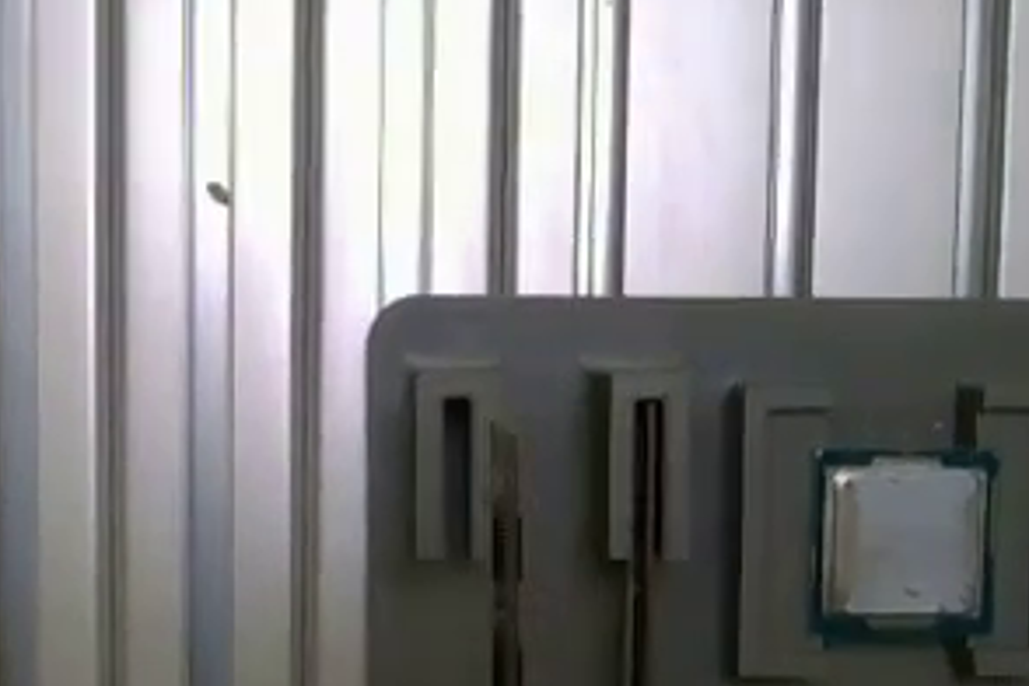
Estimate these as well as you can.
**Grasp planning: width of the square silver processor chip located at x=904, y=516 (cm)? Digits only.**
3.2

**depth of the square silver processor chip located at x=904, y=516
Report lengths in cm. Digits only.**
26.8

